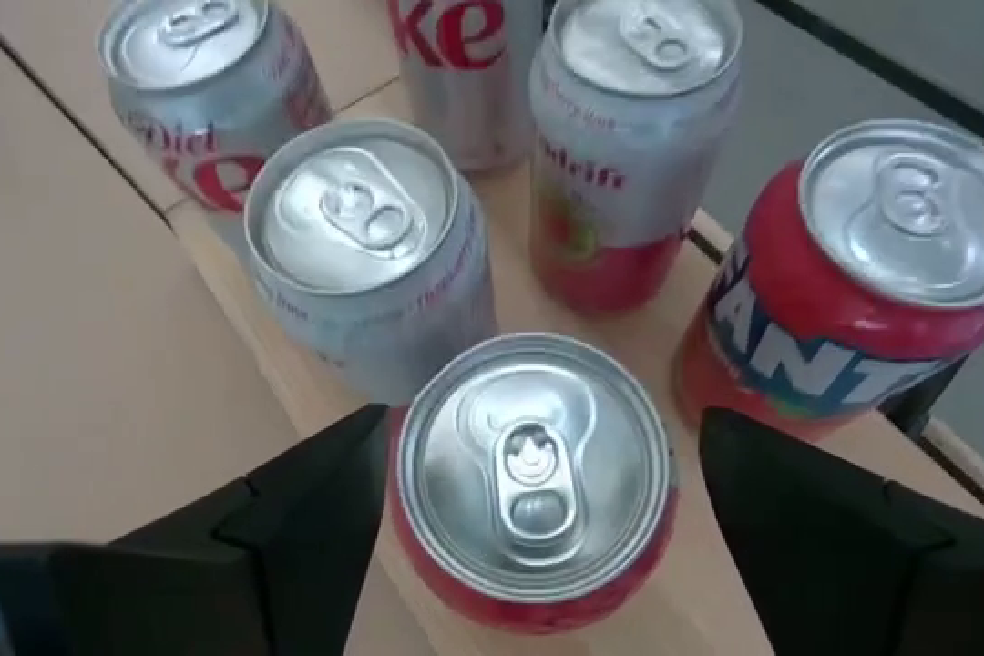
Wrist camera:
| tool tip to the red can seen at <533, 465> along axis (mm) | 7 |
